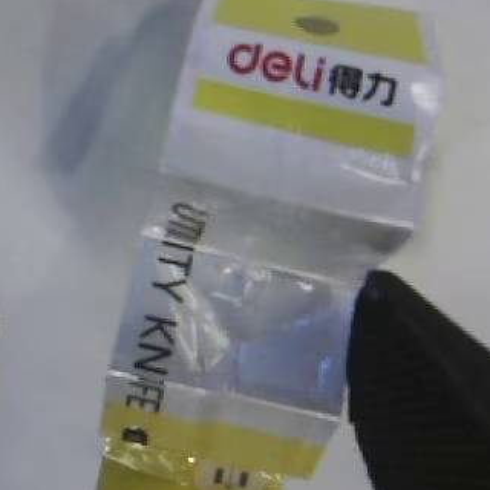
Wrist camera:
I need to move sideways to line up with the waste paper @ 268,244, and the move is 1.7 centimetres to the right.
